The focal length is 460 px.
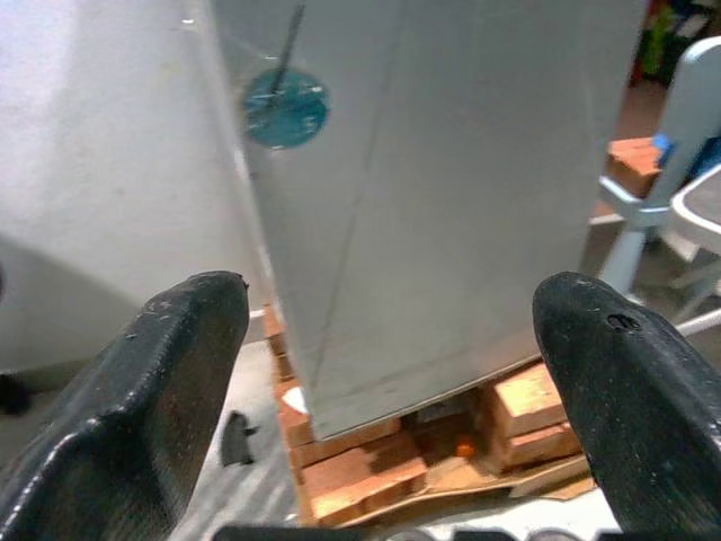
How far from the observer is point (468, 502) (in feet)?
2.673

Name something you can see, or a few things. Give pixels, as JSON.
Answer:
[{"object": "fridge door", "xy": [450, 169]}]

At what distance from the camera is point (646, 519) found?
0.219 ft

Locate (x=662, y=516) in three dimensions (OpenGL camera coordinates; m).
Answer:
(0.042, -0.034, -0.064)

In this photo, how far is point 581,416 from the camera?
84mm

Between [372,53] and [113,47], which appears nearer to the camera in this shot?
[372,53]

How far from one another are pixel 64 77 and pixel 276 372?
0.655 meters

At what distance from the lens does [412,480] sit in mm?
801

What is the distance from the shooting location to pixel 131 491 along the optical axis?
61 mm

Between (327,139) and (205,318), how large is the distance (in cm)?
36.2

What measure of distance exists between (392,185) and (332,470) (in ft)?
1.852

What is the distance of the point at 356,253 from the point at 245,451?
1.979ft

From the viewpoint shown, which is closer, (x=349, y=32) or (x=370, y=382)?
(x=349, y=32)

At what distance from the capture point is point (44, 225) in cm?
85.8

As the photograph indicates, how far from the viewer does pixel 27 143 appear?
774 mm

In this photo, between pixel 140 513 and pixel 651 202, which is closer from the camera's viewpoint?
pixel 140 513

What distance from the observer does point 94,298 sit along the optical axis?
963mm

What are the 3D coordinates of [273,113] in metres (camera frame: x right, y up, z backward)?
(-0.075, 0.132, -0.389)
